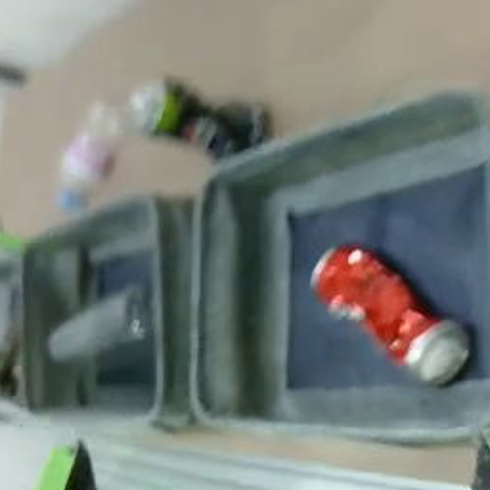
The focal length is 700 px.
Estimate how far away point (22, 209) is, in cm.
113.4
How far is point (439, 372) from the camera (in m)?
0.46
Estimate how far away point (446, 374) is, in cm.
45.7
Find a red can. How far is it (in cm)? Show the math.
Location: (360, 289)
Endpoints: (372, 335), (411, 290)
Span in pixels = √((411 − 372)² + (335 − 290)²) = 60 px
Actual span ≈ 4.3 cm
Depth = focal length × actual span / span in pixels = 700 × 4.3 / 60 = 50.2 cm
